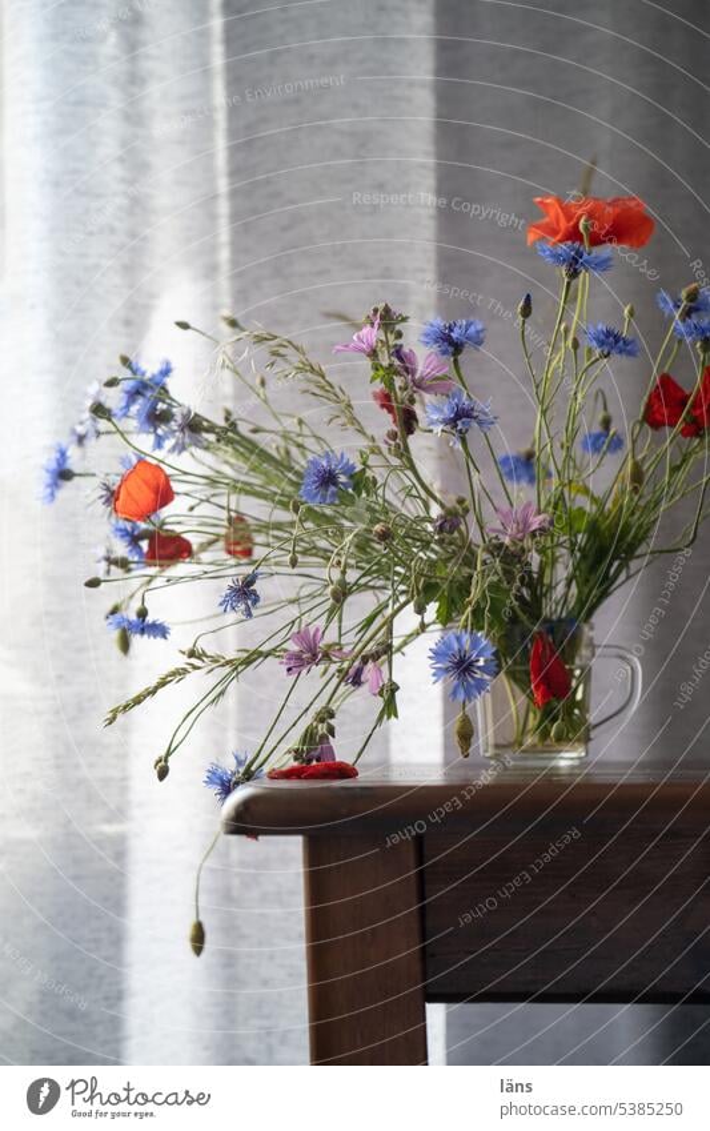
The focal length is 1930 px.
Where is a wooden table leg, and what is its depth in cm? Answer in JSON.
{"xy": [365, 951], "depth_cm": 102.7}
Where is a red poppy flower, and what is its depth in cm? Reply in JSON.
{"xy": [600, 216], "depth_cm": 113.2}
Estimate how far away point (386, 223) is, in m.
1.489
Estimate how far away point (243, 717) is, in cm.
144.3
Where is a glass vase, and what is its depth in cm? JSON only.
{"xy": [556, 716], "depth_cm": 116.0}
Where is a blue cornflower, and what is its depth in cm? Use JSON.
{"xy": [574, 257], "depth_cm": 112.5}
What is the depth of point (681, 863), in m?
1.044
